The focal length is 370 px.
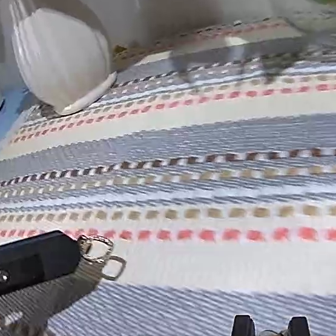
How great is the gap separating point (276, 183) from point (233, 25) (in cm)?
25.0

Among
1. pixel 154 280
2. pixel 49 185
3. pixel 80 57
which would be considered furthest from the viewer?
pixel 80 57

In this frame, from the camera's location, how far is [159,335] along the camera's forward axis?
0.15 metres

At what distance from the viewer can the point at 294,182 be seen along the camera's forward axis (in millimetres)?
186

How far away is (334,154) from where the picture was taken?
7.43 inches

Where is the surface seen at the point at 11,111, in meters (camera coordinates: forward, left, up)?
(0.499, 0.227, 0.086)

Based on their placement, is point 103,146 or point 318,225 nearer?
point 318,225

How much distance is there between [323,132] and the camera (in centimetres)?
20.5

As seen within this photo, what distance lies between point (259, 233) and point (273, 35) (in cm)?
22.8

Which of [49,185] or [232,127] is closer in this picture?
[232,127]

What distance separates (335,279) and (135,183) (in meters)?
0.14

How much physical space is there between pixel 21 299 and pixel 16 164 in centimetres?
17.4

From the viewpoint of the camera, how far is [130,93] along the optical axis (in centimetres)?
35.0

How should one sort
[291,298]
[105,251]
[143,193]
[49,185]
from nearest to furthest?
[291,298]
[105,251]
[143,193]
[49,185]

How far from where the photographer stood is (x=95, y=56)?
0.35 metres

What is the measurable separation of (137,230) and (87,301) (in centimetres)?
4.9

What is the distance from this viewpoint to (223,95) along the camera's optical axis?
27.6 cm

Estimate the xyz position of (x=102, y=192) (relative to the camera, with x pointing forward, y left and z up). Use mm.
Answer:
(251, 45, -16)

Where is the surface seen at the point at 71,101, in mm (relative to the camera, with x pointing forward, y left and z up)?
(364, 99, 68)

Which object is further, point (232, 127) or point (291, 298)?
point (232, 127)

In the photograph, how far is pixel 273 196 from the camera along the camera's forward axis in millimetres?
185

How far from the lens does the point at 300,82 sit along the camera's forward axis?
0.25 m

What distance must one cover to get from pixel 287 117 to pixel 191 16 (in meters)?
0.23
